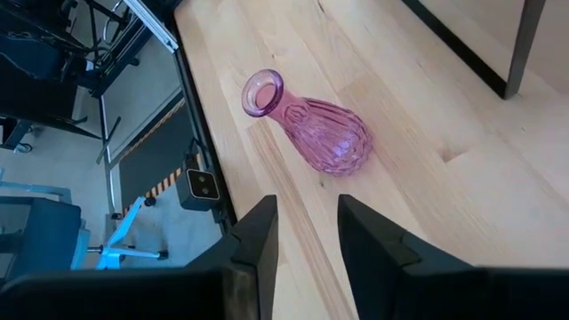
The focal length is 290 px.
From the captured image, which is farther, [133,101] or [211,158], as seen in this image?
[133,101]

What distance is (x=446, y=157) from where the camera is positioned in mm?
256

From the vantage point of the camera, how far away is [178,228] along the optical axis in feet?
5.33

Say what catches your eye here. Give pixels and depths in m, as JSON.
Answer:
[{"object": "pink vase", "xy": [306, 126], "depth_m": 0.232}]

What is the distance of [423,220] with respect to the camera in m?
0.26

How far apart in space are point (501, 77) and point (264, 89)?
0.684 feet

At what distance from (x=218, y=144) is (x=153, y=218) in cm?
156.5

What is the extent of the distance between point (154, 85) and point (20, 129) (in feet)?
6.22

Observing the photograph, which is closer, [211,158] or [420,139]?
[420,139]

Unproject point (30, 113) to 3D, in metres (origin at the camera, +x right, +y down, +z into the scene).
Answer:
(-1.793, -0.312, 2.031)

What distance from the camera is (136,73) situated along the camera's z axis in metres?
2.34

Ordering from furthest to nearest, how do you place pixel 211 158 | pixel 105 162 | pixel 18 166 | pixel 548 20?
pixel 18 166 > pixel 105 162 > pixel 211 158 > pixel 548 20

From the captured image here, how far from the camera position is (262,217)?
82mm

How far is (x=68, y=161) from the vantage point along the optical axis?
2606mm

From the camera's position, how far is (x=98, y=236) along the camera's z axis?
6.697ft

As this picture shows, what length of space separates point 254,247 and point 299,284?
10.61 inches

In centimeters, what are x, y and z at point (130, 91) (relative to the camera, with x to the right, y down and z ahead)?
(-123.9, -53.7, 232.8)

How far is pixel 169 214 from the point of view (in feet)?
5.55
